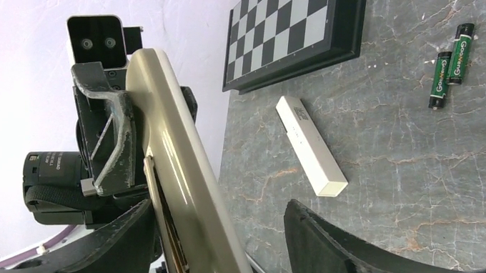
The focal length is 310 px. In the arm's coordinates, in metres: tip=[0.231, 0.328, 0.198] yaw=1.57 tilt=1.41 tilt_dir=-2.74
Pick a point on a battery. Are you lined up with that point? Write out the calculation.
Battery: pixel (464, 37)
Where the gripper would land if it went straight down: (468, 218)
Gap right in the picture ≈ 0.026 m
Gap up in the picture ≈ 0.128 m
Picture right, in the arm's axes = (cos(yaw), sin(yaw)) = (cos(1.57), sin(1.57)) = (0.001, 1.000)
Picture up, in the arm's axes = (-sin(yaw), cos(yaw)) = (-1.000, 0.001)
Move = gap right × picture right + gap up × picture up = 0.026 × (0.001, 1.000) + 0.128 × (-1.000, 0.001) = (-0.128, 0.026) m
Goal = tip + move = (0.231, 0.328) + (-0.128, 0.026) = (0.103, 0.354) m
Distance to move = √((-0.128)² + 0.026²) = 0.131 m
Lined up (within 0.02 m)? 0.131 ≥ 0.02, so no
